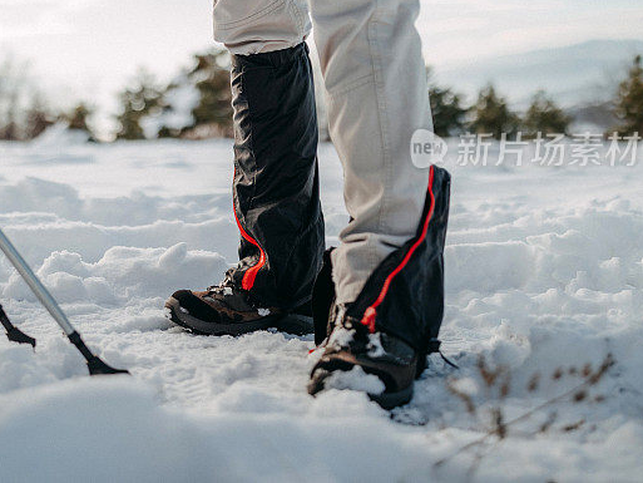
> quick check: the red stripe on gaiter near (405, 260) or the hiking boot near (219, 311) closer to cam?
the red stripe on gaiter
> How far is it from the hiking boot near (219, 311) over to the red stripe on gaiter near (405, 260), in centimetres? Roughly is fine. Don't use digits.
forty centimetres
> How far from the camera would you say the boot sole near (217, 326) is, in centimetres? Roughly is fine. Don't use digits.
one hundred fifty-five centimetres
